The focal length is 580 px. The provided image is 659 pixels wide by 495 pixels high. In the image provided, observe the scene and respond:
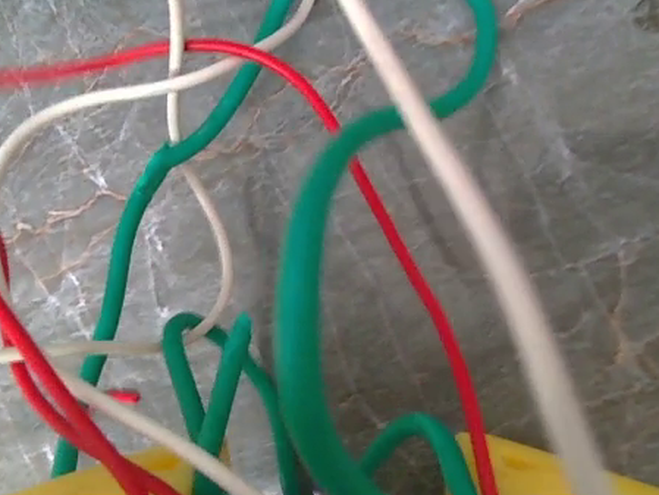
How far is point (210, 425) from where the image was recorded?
84mm

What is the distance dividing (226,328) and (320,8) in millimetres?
60

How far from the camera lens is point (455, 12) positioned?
8.8 cm

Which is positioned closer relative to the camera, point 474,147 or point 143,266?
point 474,147

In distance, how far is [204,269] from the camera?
0.110 m

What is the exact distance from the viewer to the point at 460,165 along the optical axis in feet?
0.294

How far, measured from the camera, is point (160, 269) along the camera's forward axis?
0.376 ft

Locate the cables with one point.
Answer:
(303,335)

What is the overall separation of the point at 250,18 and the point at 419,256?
0.052 m

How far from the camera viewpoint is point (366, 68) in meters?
0.095

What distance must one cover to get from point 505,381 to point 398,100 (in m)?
0.047

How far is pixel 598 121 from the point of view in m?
0.081

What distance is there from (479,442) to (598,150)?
0.148ft

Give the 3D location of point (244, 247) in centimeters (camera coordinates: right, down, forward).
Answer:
(-1.6, 0.0, 10.6)

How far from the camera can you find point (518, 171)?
86 millimetres

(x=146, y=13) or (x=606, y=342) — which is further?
(x=146, y=13)

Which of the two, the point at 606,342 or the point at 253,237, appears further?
the point at 253,237

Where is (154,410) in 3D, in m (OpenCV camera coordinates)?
(-0.036, 0.033, 0.117)
